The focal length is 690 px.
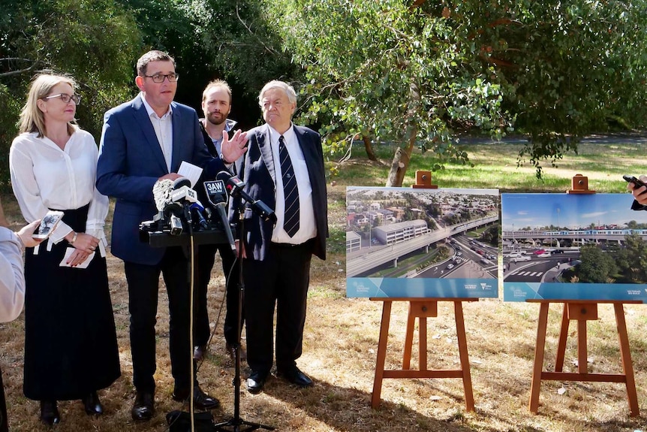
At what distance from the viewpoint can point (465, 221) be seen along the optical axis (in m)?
4.15

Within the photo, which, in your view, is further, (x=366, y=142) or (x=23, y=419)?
(x=366, y=142)

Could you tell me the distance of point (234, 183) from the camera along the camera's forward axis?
3.36m

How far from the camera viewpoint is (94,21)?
11836 millimetres

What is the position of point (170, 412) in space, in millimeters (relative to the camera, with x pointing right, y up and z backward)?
(-853, -1093, -3859)

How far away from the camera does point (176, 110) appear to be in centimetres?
399

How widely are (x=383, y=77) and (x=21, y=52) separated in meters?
7.85

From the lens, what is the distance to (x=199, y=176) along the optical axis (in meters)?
3.74

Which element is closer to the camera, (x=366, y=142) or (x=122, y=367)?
(x=122, y=367)

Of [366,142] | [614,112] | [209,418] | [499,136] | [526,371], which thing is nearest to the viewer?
[209,418]

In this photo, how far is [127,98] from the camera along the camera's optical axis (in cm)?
1342

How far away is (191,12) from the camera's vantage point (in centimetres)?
2002

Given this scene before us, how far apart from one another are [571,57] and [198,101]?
1488 centimetres

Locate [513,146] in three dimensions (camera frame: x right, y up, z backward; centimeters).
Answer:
(662, 243, -2417)

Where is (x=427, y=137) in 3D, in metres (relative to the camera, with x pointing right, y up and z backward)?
(1.13, 0.86, -7.57)

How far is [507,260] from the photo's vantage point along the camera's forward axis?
4.10m

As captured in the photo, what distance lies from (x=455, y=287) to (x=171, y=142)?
1.84 meters

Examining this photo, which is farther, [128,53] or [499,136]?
[128,53]

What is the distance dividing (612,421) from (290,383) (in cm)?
196

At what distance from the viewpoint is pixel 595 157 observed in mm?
20203

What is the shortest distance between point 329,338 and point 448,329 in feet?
3.29

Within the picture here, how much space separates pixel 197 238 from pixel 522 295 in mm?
2013

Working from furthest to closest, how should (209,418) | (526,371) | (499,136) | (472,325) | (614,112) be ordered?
(614,112) > (499,136) > (472,325) > (526,371) > (209,418)
